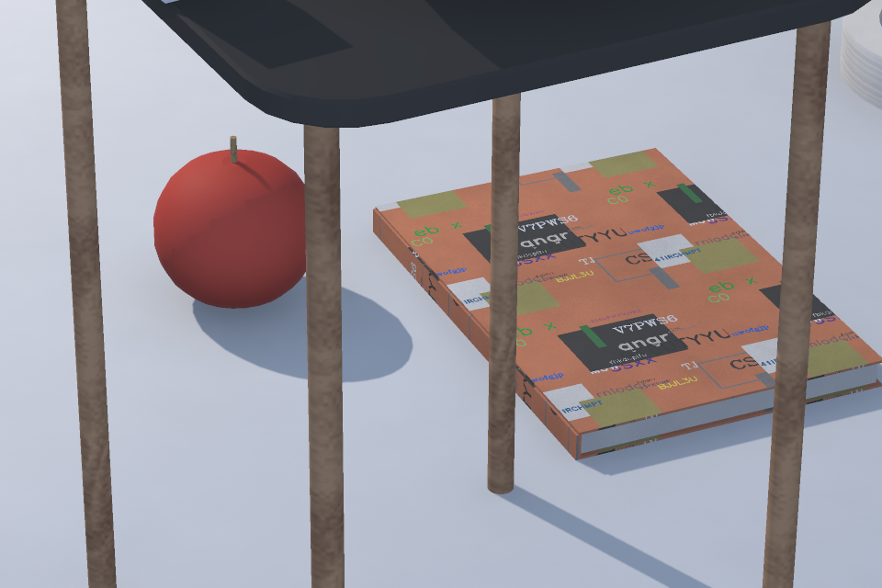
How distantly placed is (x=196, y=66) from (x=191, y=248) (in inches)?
8.96

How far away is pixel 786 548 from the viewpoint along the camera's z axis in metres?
1.034

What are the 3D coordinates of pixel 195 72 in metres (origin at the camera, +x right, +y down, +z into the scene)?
(-0.106, -0.096, 1.497)

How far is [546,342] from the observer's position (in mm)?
1278

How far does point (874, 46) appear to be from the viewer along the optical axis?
1.467 m

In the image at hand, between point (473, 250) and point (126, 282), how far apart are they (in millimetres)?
135

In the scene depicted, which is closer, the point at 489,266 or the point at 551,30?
the point at 551,30

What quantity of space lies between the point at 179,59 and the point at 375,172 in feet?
0.445

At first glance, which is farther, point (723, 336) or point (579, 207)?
point (579, 207)

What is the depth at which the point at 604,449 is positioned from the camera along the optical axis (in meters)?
1.233

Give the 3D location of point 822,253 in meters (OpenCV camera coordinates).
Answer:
(0.150, -0.016, 1.360)

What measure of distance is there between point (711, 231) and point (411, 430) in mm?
174

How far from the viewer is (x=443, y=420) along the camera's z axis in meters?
1.252

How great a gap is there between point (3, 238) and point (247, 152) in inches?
4.70

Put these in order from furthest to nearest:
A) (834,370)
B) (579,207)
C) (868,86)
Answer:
(868,86)
(579,207)
(834,370)

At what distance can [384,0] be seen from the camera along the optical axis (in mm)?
918

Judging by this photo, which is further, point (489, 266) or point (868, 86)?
point (868, 86)

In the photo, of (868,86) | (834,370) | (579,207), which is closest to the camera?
(834,370)

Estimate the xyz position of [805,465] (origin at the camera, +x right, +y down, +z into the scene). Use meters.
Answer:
(0.129, 0.061, 1.227)

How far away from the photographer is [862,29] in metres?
1.481

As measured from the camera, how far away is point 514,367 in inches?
46.74

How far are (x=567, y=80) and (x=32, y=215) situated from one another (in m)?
0.529

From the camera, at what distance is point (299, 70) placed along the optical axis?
88.2 centimetres
